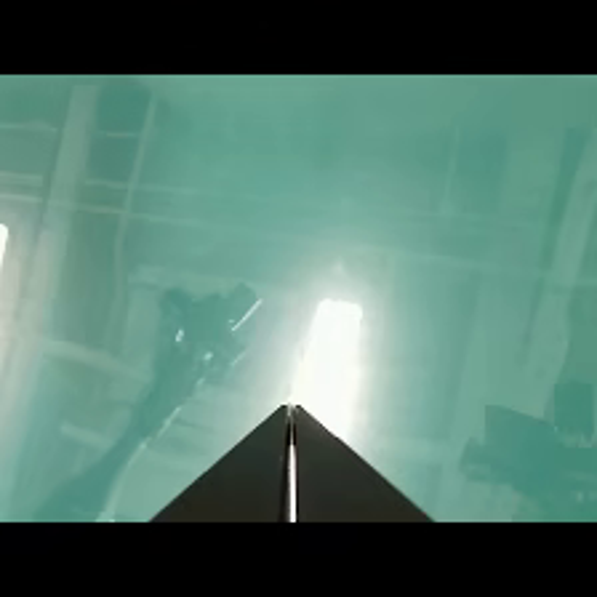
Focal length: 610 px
The surface at (227, 505) appears at a camera distance of 10.8 centimeters.
In this image, the depth of the surface at (281, 478) is roughly 13.6 centimeters.
The surface at (270, 478) has a depth from the camera of 12.3 centimeters.
Seen from the camera, the surface at (203, 502) lies at a depth of 11.0 centimeters.
